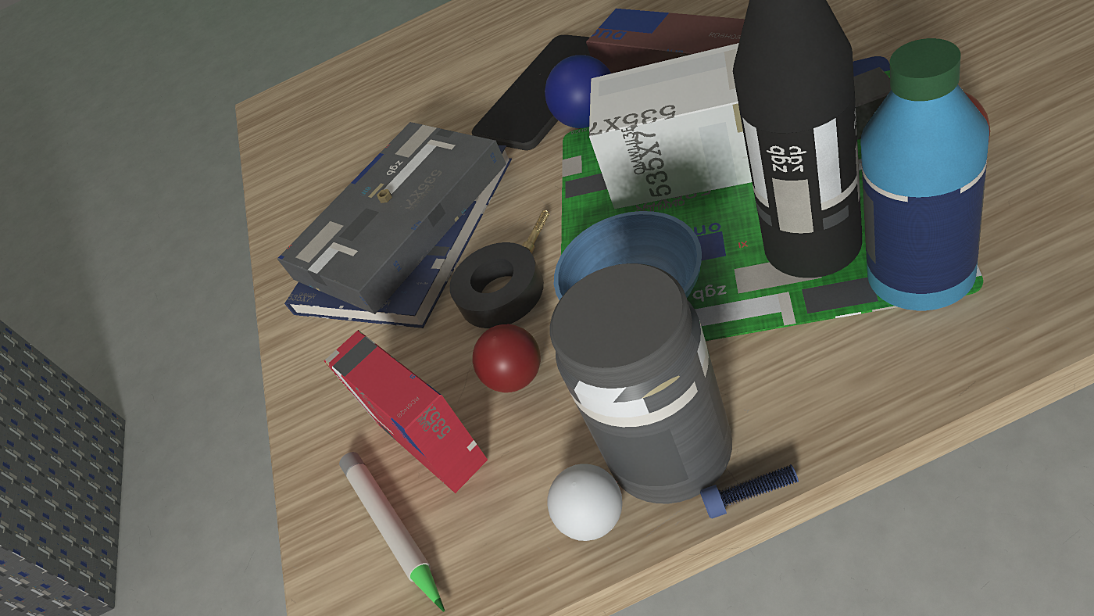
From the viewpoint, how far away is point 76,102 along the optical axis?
128.52 inches

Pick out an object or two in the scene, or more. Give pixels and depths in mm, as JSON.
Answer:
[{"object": "marker", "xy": [390, 525], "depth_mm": 483}, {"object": "jar", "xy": [643, 381], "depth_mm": 370}]

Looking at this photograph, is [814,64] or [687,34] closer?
[814,64]

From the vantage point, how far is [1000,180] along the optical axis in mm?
523

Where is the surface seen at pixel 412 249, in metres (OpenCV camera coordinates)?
(-0.098, -0.042, 0.612)

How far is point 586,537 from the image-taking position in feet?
1.423

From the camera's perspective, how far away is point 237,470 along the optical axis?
1755 mm

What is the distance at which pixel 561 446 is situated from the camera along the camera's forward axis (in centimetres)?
49.7

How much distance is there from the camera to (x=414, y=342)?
592mm

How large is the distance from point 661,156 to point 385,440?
0.867ft

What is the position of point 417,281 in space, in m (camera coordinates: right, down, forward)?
(-0.094, -0.020, 0.610)

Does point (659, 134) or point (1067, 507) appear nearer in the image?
point (659, 134)

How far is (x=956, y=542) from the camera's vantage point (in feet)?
4.015

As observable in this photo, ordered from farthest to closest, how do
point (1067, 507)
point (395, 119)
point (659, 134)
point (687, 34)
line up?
point (1067, 507)
point (395, 119)
point (687, 34)
point (659, 134)

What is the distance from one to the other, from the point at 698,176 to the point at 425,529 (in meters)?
0.298

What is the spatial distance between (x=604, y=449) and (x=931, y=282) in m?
0.203

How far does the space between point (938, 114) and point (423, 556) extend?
13.74 inches

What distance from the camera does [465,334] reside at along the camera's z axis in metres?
0.582
